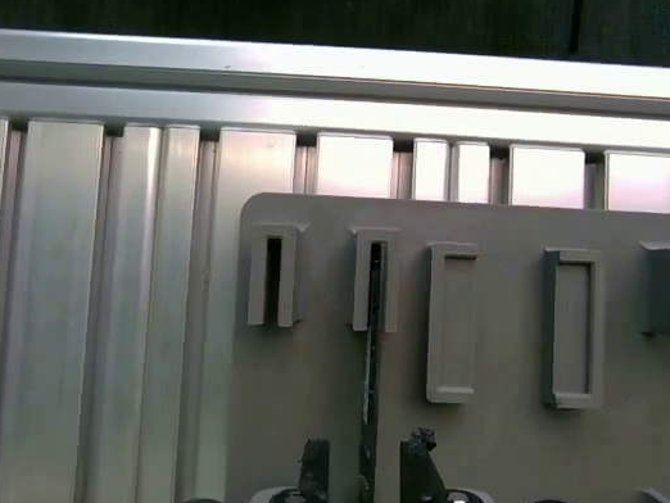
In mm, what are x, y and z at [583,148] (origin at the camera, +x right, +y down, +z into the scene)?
(103, -43, 209)

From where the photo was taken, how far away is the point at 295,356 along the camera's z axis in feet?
0.644

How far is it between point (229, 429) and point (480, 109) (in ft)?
0.533

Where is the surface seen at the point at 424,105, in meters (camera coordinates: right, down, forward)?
(0.036, -0.060, 0.208)

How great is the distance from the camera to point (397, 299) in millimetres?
179

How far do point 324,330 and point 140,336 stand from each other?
0.073 metres

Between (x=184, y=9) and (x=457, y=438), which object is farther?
(x=184, y=9)

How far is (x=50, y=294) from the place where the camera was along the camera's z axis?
0.201 meters

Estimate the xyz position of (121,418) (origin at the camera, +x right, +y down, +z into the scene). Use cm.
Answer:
(-8.5, 6.6, 20.0)

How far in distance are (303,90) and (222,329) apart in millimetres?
102

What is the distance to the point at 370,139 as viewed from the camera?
207mm

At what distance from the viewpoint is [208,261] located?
0.670ft

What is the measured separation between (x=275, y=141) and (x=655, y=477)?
199mm

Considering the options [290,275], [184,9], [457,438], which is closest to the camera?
[290,275]

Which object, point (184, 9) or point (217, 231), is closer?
point (217, 231)

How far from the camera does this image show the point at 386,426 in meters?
0.195

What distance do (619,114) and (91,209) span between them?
0.724 feet

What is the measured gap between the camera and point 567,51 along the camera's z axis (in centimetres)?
104.7

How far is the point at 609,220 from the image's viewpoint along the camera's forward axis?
0.657 feet

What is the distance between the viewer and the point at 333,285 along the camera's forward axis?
19.7cm

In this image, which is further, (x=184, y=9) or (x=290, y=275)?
(x=184, y=9)

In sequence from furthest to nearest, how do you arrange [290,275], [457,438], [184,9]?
[184,9] > [457,438] > [290,275]
